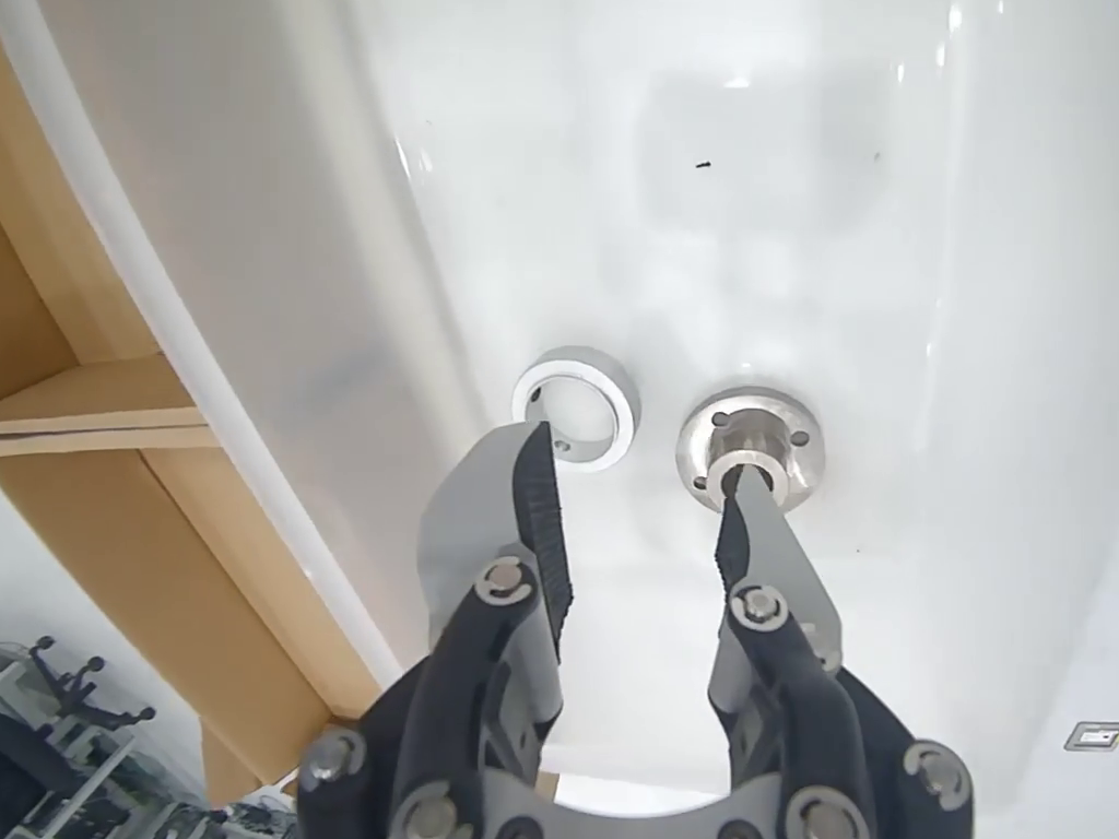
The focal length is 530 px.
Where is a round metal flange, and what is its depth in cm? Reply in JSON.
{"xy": [765, 429], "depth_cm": 18.6}
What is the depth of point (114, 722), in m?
2.408
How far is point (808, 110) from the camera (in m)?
0.143
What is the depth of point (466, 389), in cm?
21.6
